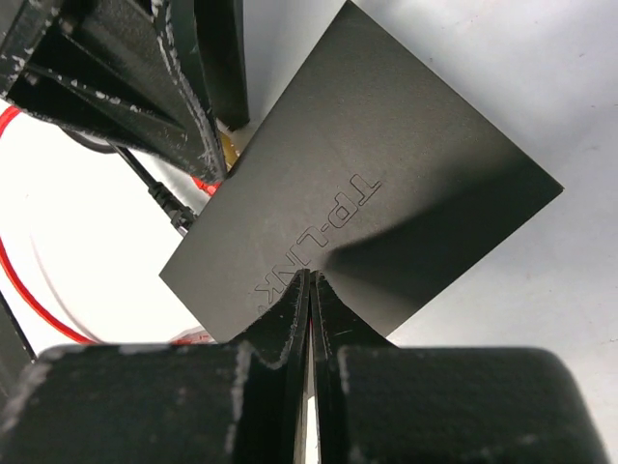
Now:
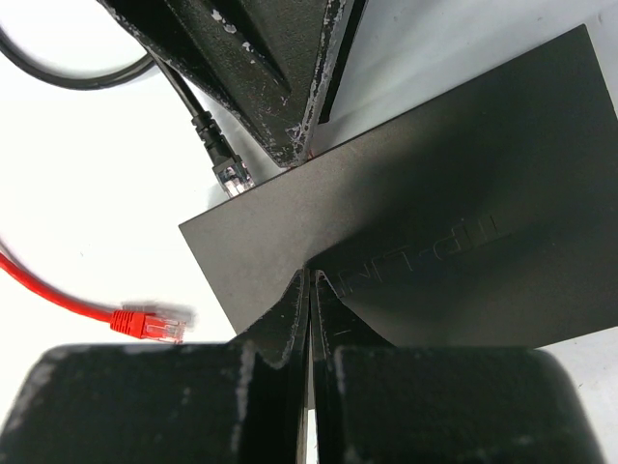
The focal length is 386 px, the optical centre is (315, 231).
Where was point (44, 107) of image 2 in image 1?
hidden
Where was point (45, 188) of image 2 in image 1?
[107, 206]
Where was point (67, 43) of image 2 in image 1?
hidden
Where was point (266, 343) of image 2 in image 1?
on the gripper
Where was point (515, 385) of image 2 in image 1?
on the gripper
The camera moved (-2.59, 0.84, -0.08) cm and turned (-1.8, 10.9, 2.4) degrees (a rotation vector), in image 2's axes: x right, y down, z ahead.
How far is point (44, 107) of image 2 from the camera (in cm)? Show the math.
In image 1: hidden, so can't triangulate
Estimated depth ≈ 20.7 cm
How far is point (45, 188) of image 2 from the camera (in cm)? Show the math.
In image 1: (107, 206)
Lens distortion: small
Corrected for the turn = (107, 206) rotated by (1.8, -10.9, -2.4) degrees = (-2, 201)
Disparity in x = -2 - 45 = -47 px
Pixels from centre = -2 - 315 = -317 px
Depth = (focal length * move right - pixels from centre * move ahead) / disparity = (386 * (-2.59) - (-317) * (-0.08)) / (-47) = (-999.74 - 25.36) / (-47) = -1025.1 / (-47) = 21.8 cm
